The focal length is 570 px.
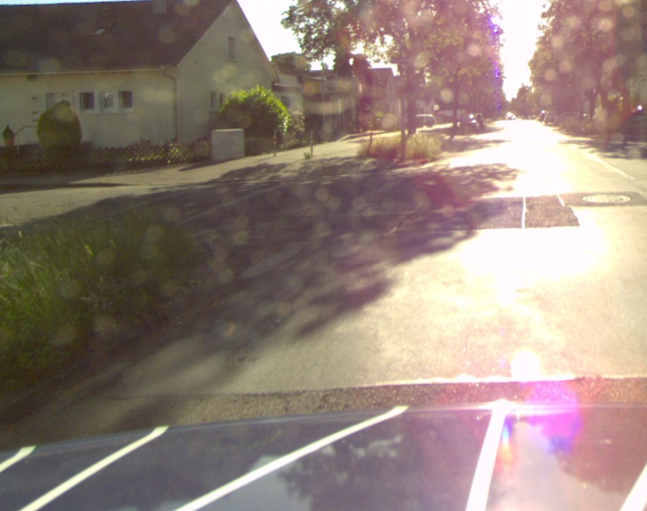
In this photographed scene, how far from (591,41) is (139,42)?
26.9m

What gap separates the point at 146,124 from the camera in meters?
24.3

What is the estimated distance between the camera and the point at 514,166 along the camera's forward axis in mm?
15528

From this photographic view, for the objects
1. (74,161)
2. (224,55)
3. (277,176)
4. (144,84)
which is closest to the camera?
(277,176)

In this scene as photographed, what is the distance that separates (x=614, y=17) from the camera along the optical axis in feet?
88.0

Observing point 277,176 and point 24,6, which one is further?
point 24,6

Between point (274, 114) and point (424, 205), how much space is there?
53.3 ft

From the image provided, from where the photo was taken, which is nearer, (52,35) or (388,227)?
(388,227)

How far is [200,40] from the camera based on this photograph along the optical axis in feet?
79.8

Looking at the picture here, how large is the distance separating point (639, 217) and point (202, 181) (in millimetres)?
13049

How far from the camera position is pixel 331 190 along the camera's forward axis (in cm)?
1335

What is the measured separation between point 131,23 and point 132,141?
5.65 meters

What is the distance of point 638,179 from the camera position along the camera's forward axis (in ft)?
37.4

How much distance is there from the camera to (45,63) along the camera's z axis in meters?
24.6

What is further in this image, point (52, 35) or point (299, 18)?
point (52, 35)

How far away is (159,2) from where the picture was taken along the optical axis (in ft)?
87.0

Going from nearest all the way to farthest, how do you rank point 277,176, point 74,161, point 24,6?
point 277,176 < point 74,161 < point 24,6

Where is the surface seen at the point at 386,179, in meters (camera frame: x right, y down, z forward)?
(1.61, -1.83, 14.77)

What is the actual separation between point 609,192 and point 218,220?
7137mm

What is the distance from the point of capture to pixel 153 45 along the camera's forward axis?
79.4 feet

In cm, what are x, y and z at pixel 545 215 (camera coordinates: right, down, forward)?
(336, -49, 836)

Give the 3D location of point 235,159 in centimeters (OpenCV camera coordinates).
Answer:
(-289, -342, 2182)

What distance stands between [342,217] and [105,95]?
18045 millimetres
